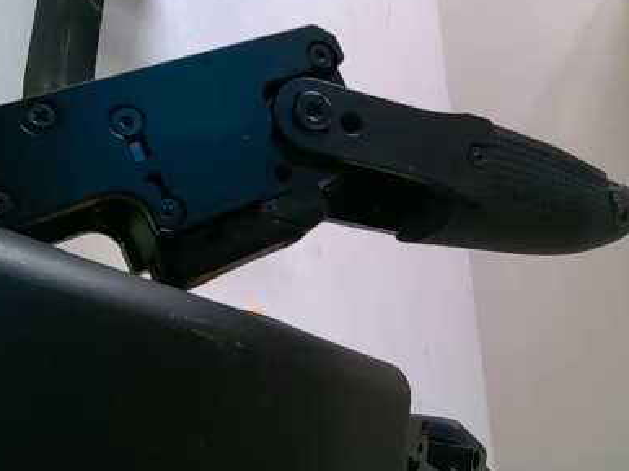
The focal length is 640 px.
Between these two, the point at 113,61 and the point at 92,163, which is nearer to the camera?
the point at 92,163

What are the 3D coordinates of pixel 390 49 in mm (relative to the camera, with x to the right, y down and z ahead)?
(75, -184, 624)

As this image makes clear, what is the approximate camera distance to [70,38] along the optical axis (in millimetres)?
246

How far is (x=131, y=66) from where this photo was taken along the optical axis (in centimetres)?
27.5

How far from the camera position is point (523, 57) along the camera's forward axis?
32.14 inches

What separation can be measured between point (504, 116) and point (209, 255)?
0.775m

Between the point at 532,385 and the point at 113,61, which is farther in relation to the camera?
the point at 532,385

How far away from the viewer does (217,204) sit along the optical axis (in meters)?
0.086

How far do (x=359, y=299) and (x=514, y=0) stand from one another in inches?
22.83

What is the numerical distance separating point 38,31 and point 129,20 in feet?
0.177

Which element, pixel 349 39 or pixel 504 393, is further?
pixel 504 393

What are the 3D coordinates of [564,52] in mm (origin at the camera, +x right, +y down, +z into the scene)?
(323, -236, 799)

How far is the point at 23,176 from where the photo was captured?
0.079 m

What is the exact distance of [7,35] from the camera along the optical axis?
0.220 metres

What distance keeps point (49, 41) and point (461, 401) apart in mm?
520

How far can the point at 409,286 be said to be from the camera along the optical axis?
561 millimetres

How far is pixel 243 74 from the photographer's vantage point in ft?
0.299

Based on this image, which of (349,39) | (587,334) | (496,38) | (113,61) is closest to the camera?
(113,61)

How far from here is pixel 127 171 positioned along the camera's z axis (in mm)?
83

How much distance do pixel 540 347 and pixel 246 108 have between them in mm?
676

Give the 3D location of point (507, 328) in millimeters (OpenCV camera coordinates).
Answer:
(219, 105, 716)

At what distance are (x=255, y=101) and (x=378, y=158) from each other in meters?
0.019

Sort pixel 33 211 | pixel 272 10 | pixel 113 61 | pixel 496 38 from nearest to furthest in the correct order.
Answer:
1. pixel 33 211
2. pixel 113 61
3. pixel 272 10
4. pixel 496 38
